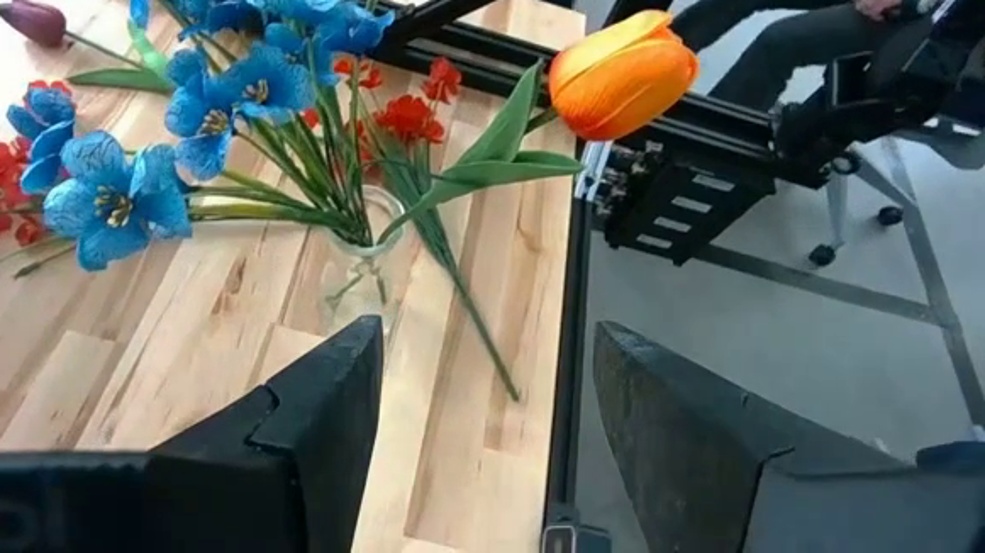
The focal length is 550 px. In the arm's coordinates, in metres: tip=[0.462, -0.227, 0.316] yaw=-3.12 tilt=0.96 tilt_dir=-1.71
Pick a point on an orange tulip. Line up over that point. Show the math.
Orange tulip: at (621, 80)
Going straight down, the gripper lands at: (358, 537)
Gap right in the picture ≈ 0.045 m
Gap up in the picture ≈ 0.093 m
Picture right, in the arm's axes = (cos(yaw), sin(yaw)) = (cos(-3.12), sin(-3.12)) = (-1.000, -0.022)
Picture up, in the arm's axes = (-sin(yaw), cos(yaw)) = (0.022, -1.000)
Move = gap right · picture right + gap up · picture up = 0.045 · (-1.000, -0.022) + 0.093 · (0.022, -1.000) = (-0.043, -0.094) m
Target = tip + move = (0.462, -0.227) + (-0.043, -0.094) = (0.419, -0.321) m
Distance to move = √((-0.043)² + (-0.094)²) = 0.103 m
Lined up before moving (within 0.02 m)? 0.103 ≥ 0.02, so no
